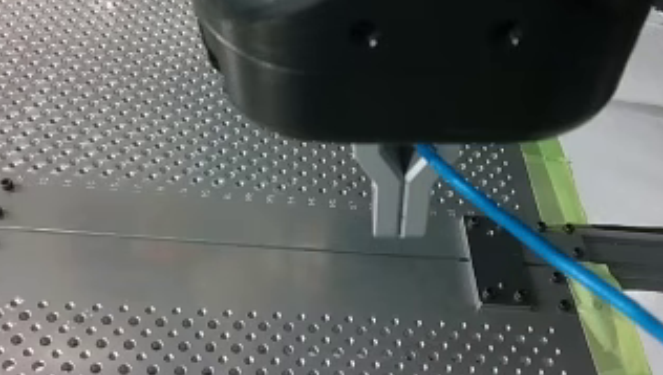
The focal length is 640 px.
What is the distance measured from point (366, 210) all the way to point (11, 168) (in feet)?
1.057

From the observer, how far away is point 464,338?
21.17 inches

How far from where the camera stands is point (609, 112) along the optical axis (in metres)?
0.777

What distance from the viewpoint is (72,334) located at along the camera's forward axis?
48.9 cm

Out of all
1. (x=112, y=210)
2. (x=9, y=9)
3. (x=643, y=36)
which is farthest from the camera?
(x=643, y=36)

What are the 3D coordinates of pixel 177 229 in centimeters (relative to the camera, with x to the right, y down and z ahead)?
(-13.5, 3.7, 56.6)

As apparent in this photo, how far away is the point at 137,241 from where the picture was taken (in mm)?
551

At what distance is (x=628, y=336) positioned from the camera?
56.1 centimetres

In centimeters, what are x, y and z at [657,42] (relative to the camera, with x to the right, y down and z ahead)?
(47.8, -21.2, 92.3)

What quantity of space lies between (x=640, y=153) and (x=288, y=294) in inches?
18.11

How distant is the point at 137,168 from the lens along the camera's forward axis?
603mm

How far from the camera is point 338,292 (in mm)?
547

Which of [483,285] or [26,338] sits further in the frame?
[483,285]

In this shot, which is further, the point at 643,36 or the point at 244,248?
the point at 643,36

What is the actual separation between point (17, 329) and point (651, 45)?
0.879 metres

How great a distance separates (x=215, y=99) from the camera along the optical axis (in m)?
0.682

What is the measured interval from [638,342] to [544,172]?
0.204 m

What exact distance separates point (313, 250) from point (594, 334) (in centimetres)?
26.0

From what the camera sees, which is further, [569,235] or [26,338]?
[569,235]

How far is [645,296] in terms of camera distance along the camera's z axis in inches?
23.33

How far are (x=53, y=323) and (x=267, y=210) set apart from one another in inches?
7.85

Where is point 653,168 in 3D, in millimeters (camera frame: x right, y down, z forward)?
(367, -22, 717)

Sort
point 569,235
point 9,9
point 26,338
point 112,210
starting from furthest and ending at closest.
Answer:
point 9,9, point 569,235, point 112,210, point 26,338
